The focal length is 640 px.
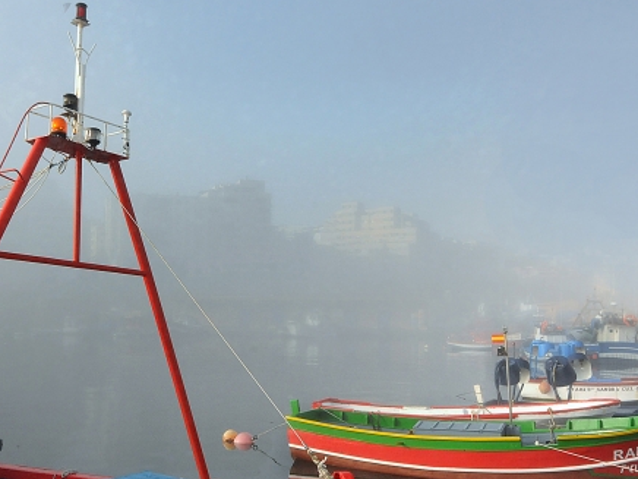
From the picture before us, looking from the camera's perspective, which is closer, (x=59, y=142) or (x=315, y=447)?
(x=59, y=142)

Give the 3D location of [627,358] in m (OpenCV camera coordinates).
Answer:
(23.63, 9.28, 51.56)

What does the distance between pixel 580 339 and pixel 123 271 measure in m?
57.8

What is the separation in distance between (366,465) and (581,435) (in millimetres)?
6836

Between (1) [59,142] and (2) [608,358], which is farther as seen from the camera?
(2) [608,358]

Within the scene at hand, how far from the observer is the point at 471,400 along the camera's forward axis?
4847cm

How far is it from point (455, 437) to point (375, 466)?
3272mm

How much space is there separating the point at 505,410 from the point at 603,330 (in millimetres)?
33208

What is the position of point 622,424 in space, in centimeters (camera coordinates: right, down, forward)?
(934, 575, 2049)

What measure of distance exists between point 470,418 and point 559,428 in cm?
378

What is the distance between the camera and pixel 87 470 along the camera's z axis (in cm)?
2283

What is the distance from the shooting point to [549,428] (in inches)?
905

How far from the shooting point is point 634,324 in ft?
179

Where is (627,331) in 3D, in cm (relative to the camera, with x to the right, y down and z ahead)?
(2432, 747, 5324)

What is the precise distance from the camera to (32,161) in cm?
768

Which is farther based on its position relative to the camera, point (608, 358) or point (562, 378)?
point (608, 358)

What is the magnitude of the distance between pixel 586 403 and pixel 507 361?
5.74 metres

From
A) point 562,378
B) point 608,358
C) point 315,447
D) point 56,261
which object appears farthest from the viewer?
point 608,358

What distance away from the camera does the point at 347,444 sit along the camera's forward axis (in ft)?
72.1

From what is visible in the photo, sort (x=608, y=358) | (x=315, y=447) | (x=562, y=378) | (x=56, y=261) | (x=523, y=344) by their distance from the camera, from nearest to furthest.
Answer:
(x=56, y=261) → (x=315, y=447) → (x=562, y=378) → (x=608, y=358) → (x=523, y=344)

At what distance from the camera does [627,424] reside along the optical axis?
20313 millimetres

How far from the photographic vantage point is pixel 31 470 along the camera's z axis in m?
10.2

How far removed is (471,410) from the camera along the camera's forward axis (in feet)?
83.6
